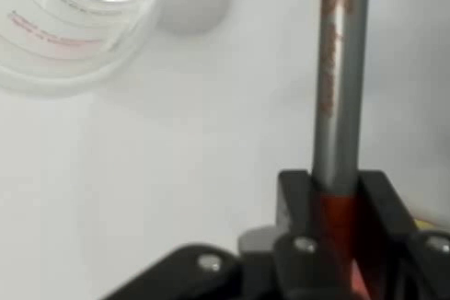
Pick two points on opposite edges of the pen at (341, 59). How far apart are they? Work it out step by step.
Real size ≈ 1.1 cm
Endpoints: (317, 58), (363, 60)
Size in the image = √((363 − 317)² + (60 − 58)²) = 46 px
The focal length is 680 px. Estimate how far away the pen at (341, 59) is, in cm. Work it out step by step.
Distance from the camera = focal length × real size ÷ size in the image = 680 × 1.1 ÷ 46 = 16.3 cm
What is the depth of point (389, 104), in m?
0.335
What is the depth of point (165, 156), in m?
0.362
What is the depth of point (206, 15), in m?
0.330
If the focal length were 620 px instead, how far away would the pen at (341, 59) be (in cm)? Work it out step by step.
Distance from the camera = focal length × real size ÷ size in the image = 620 × 1.1 ÷ 46 = 14.8 cm
